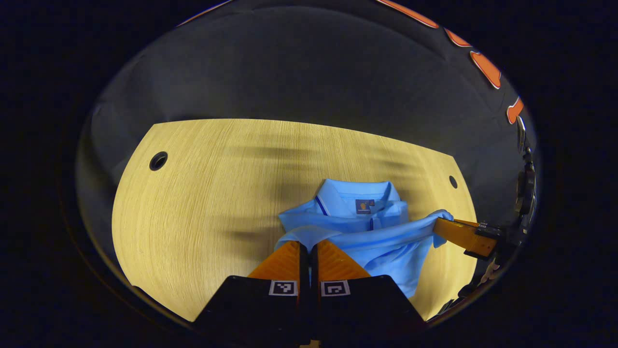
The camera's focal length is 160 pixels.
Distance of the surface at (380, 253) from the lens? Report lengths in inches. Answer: Close to 6.5 in.
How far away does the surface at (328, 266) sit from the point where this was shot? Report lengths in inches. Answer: It's roughly 3.6 in from the lens.
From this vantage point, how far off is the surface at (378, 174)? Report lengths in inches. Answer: Estimated at 12.7 in.
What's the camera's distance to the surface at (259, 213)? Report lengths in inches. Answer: 9.1 in or so.
